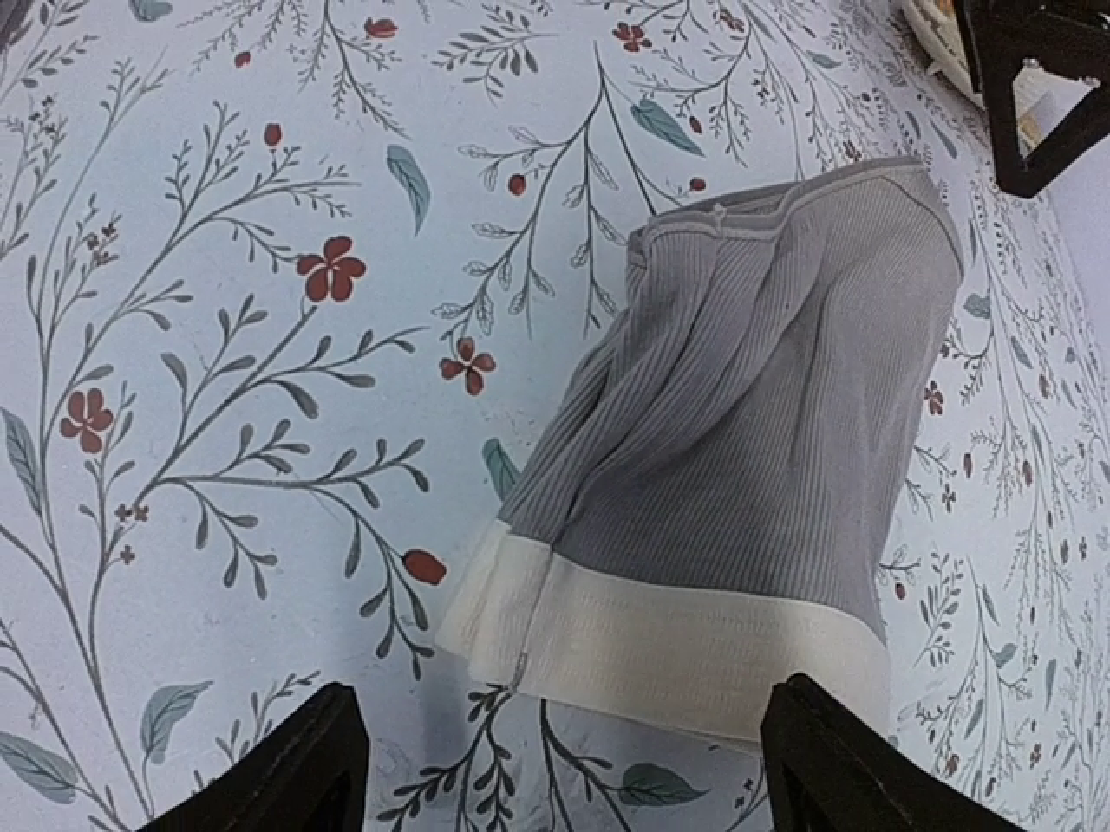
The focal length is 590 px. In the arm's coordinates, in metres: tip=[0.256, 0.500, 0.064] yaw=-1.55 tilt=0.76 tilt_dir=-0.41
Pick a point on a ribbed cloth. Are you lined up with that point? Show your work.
Ribbed cloth: pixel (722, 451)
Going straight down, the gripper lands at: (493, 666)
Offset right in the picture: about 0.062 m
Offset up in the picture: about 0.055 m
Picture right, in the arm's axes = (cos(yaw), sin(yaw)) = (cos(-1.55), sin(-1.55)) = (0.021, -1.000)
Picture up, in the arm's axes = (-sin(yaw), cos(yaw)) = (1.000, 0.021)
Move = offset right * picture right + offset up * picture up = 0.062 * (0.021, -1.000) + 0.055 * (1.000, 0.021) = (0.056, -0.061) m
Target = tip + move = (0.256, 0.500) + (0.056, -0.061) = (0.312, 0.439) m
Distance to move = sqrt(0.056^2 + (-0.061)^2) = 0.083 m
Lined up (within 0.02 m)? 0.083 >= 0.02, so no
